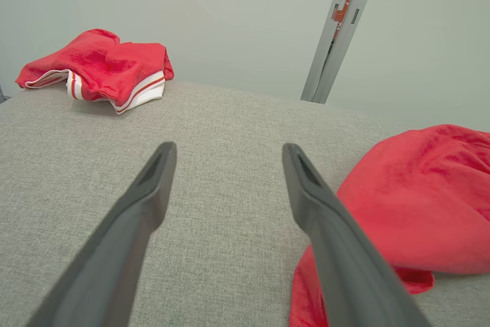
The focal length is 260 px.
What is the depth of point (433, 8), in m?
0.604
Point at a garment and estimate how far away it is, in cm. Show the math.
Position in the image: (433, 193)
Endpoints: (419, 130), (461, 273)
Size in the image = √((461 − 419)² + (273 − 130)²) = 149 px
Actual size ≈ 13.2 cm
Distance from the camera = focal length × actual size / size in the image = 260 × 13.2 / 149 = 23.0 cm
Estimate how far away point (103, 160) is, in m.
0.260
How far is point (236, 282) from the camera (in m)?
0.182
